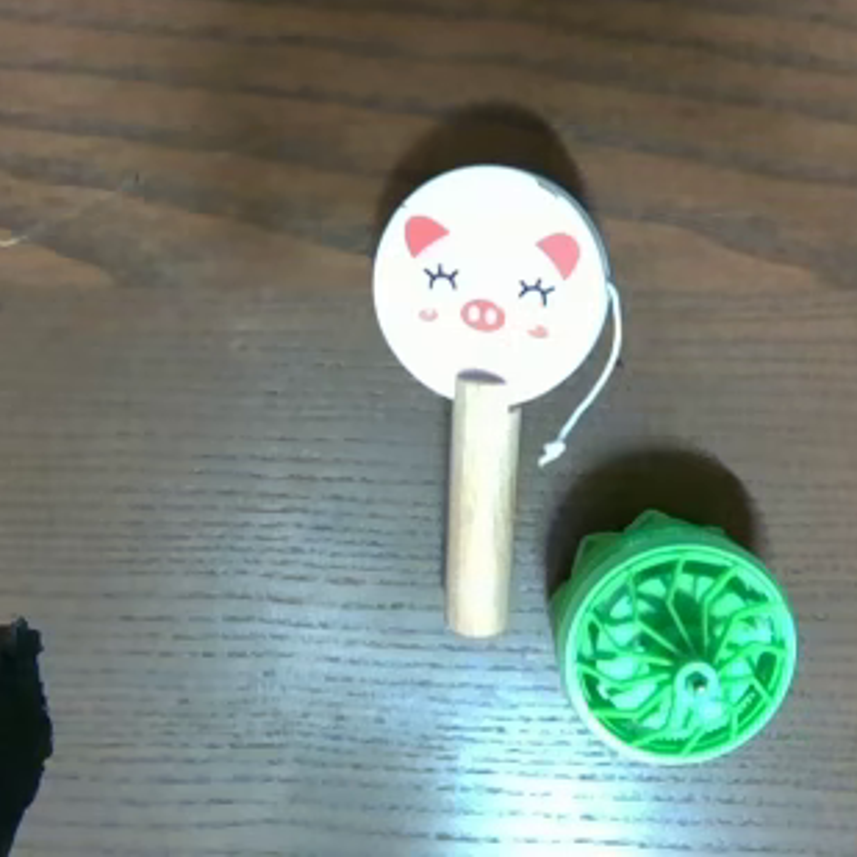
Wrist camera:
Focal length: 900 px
(1) Determine whether the round green ridged toy is wider than 10 cm. True or false?
Solution: False.
(2) how far between the round green ridged toy located at 672,619 and the wooden handle located at 489,425
Solution: approx 5.6 cm
